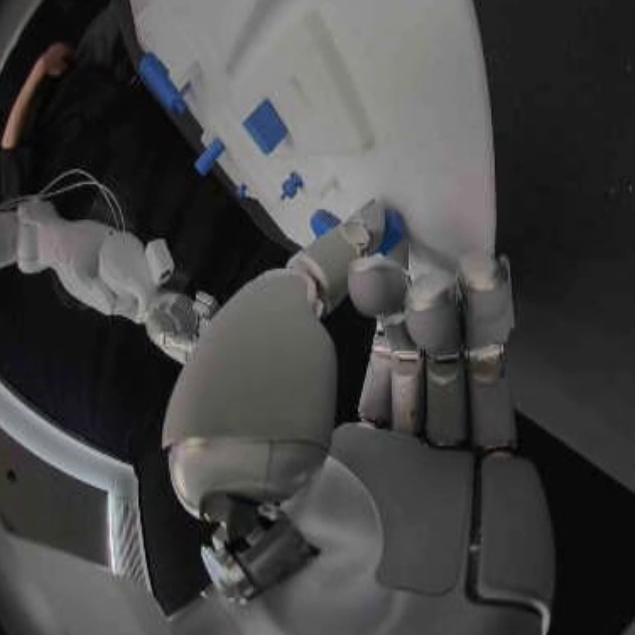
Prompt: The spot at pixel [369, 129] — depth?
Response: About 9.6 centimeters from the camera.

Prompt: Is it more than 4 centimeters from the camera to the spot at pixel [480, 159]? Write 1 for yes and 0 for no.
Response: 1

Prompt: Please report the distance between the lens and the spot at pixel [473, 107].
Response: The spot at pixel [473, 107] sits about 5.4 centimeters away.

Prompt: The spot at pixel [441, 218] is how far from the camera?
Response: Its depth is about 11.1 centimeters.

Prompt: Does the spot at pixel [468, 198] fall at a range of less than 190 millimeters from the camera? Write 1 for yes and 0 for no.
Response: 1

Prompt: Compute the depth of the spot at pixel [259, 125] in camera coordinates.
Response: Approximately 11.8 centimeters.

